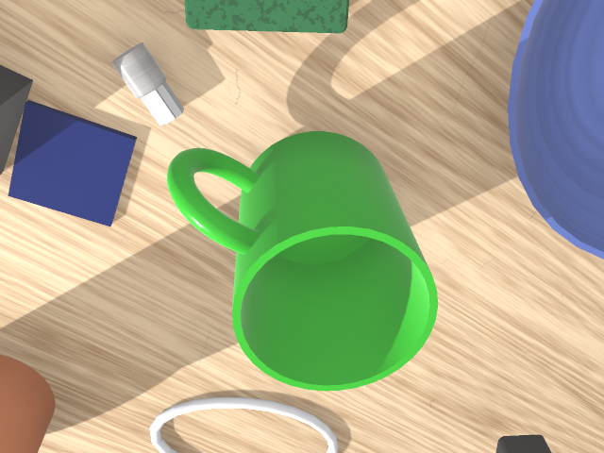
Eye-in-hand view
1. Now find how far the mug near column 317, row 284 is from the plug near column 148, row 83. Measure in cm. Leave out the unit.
12
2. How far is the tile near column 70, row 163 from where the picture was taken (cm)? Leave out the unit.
26
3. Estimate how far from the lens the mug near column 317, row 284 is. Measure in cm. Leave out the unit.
28
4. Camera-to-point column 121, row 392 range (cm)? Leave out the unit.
34
